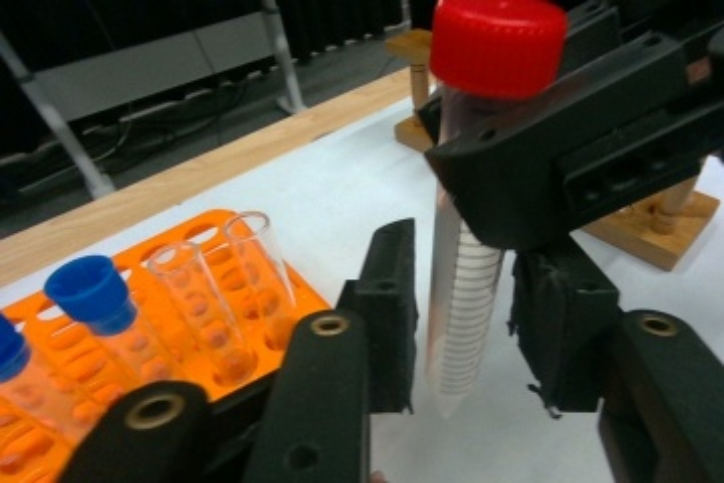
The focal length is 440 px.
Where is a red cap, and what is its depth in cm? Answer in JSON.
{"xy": [499, 37], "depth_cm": 6.2}
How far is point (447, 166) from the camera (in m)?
0.074
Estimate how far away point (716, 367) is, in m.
0.058
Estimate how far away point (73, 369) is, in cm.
17.4
